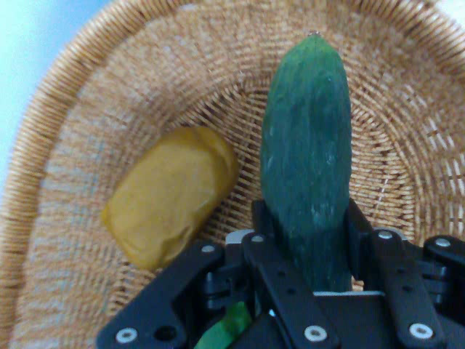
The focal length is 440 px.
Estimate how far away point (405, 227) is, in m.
0.25
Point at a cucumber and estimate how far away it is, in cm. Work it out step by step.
Location: (309, 123)
Edges: (261, 162), (351, 162)
Size in pixels = 351 - 261 = 90 px
Actual size: about 3.5 cm
Depth = focal length * actual size / size in pixels = 440 * 3.5 / 90 = 17.1 cm
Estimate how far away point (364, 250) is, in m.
0.15
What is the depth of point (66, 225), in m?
0.28
